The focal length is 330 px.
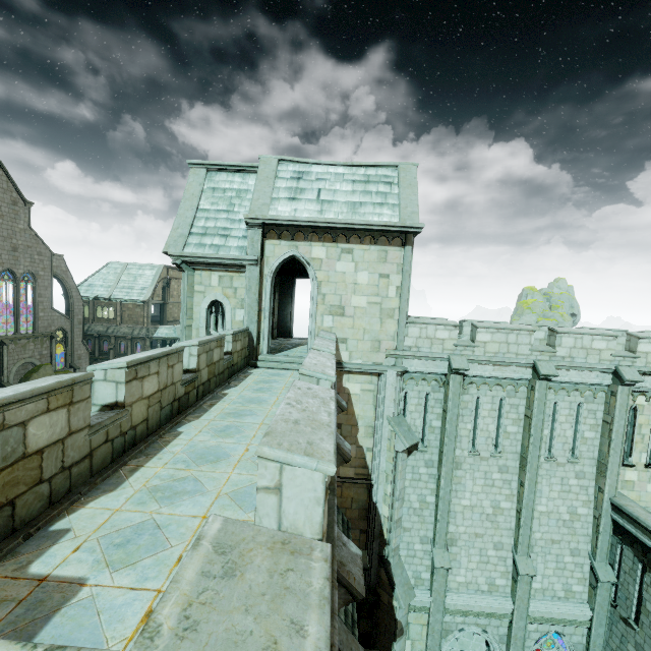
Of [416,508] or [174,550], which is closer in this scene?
[174,550]

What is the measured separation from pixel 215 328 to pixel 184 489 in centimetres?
1295

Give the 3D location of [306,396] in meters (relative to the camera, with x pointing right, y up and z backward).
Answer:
(-0.24, -0.89, -4.11)

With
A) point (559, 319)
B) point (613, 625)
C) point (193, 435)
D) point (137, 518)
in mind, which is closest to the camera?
point (137, 518)

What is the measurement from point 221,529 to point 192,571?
0.27 meters

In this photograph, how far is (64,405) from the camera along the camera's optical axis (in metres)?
4.15

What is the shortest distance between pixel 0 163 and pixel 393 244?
40882mm

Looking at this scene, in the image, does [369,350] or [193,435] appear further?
[369,350]

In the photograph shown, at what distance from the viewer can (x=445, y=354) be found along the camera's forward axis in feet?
43.4

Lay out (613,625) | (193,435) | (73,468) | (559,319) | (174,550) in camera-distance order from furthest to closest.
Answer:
(559,319), (613,625), (193,435), (73,468), (174,550)

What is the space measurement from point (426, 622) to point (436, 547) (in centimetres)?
338

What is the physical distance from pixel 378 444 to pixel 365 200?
9.91 m

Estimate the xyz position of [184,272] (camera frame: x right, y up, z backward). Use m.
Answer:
(-5.80, 2.20, -13.41)

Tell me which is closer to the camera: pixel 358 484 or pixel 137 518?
pixel 137 518

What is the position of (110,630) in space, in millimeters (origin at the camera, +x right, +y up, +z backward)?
(-1771, -2508, -2680)

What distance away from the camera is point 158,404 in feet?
21.1

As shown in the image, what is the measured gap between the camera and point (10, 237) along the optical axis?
33.2 metres

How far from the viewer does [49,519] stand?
3.86m

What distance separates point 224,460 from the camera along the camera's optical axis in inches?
219

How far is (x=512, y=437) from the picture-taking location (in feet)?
45.1

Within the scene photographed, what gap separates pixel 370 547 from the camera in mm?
13875

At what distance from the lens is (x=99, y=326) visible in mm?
50156

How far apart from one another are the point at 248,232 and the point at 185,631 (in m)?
12.9
